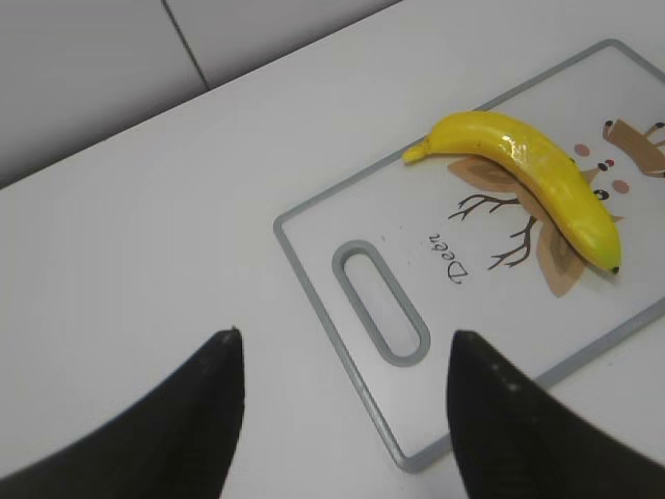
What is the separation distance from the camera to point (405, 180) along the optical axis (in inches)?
17.88

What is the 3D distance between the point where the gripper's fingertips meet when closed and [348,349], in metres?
0.27

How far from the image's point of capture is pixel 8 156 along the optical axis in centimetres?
54.8

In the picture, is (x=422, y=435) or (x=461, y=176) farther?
(x=461, y=176)

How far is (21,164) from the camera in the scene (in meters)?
0.56

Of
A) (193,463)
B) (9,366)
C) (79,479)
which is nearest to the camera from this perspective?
(79,479)

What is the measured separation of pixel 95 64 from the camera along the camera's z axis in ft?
1.68

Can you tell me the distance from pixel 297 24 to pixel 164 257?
29.7 centimetres

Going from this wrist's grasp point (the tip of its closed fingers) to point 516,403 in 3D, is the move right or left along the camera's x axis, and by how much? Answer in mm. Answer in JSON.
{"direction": "right", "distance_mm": 30}

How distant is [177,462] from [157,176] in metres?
0.47

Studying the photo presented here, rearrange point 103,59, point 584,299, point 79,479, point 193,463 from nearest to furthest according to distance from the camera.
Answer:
point 79,479, point 193,463, point 584,299, point 103,59

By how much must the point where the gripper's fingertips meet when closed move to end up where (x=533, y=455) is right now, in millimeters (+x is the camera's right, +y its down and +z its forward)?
(31, 5, -33)

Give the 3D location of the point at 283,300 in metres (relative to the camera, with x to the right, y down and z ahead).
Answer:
(-0.044, 0.055, 0.422)

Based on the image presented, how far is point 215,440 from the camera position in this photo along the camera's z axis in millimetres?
102

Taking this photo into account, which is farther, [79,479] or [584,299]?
[584,299]

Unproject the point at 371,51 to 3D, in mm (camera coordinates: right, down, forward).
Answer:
(39, -198, 553)

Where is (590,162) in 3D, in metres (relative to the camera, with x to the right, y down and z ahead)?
(0.214, -0.061, 0.431)

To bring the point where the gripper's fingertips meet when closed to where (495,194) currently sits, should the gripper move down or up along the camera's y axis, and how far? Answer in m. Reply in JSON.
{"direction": "up", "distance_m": 0.066}

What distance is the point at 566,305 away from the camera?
37.4 centimetres

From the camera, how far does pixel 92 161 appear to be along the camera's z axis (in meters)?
0.55

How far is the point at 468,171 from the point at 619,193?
119 millimetres

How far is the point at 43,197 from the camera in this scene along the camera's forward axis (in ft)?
1.76

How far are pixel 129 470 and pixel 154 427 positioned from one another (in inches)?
0.40

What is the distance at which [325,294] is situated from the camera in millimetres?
413

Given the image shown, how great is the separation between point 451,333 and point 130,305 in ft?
0.90

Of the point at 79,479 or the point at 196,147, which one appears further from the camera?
the point at 196,147

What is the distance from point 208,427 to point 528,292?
0.33m
